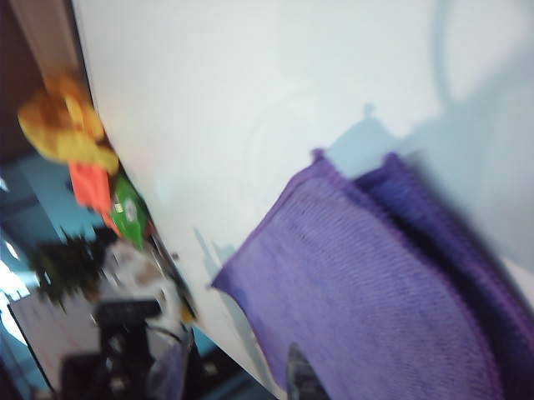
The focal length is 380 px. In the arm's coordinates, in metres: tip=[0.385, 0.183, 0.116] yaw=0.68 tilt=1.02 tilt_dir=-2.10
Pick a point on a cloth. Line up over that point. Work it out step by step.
Cloth: at (327, 278)
Where the gripper would land: (434, 225)
Error right in the picture ~ -0.037 m
Error up in the picture ~ -0.089 m
Picture right, in the arm's axes = (cos(yaw), sin(yaw)) = (cos(0.68), sin(0.68)) = (0.778, 0.629)
Picture up, in the arm's axes = (-sin(yaw), cos(yaw)) = (-0.629, 0.778)
Move = error right * picture right + error up * picture up = -0.037 * (0.778, 0.629) + (-0.089) * (-0.629, 0.778) = (0.027, -0.093) m
Goal = tip + move = (0.385, 0.183) + (0.027, -0.093) = (0.412, 0.090) m
Distance to move = sqrt(0.027**2 + (-0.093)**2) = 0.097 m
Lined up to begin with (within 0.02 m)? 0.097 >= 0.02, so no
